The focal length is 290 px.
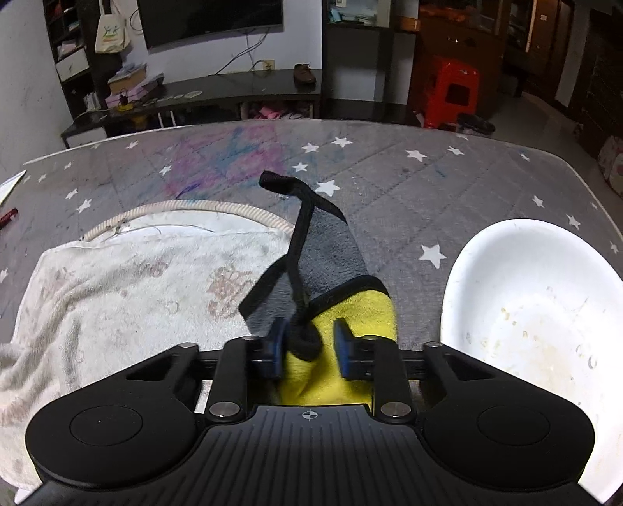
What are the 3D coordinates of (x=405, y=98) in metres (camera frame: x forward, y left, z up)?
(1.836, -0.711, 1.144)

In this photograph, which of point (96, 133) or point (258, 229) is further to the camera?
point (96, 133)

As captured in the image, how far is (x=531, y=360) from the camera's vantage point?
0.150m

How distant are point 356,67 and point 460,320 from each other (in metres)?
2.021

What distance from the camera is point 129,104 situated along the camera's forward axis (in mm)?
1515

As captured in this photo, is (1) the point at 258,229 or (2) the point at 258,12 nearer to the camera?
(1) the point at 258,229

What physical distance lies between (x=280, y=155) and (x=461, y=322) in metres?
0.255

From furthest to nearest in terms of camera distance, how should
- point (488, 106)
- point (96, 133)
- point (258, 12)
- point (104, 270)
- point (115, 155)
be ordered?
point (488, 106), point (96, 133), point (258, 12), point (115, 155), point (104, 270)

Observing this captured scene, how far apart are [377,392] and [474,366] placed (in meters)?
0.034

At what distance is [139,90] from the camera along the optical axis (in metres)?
1.580

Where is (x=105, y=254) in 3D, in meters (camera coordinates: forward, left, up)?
(0.219, 0.187, 0.000)

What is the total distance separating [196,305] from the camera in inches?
7.68

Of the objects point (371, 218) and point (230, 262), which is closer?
point (230, 262)

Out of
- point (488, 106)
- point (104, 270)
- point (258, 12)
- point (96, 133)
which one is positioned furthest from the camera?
point (488, 106)

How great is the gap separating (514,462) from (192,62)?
8.011 ft

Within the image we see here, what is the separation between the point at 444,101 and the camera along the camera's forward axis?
1562 millimetres

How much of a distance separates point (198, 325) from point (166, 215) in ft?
0.422

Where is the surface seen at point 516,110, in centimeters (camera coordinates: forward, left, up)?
(231.7, -230.6, 159.4)

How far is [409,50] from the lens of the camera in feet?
5.046

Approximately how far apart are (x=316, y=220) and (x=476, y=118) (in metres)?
1.756

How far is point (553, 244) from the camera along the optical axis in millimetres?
180

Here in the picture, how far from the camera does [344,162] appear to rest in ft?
1.001

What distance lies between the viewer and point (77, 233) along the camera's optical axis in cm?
24.5
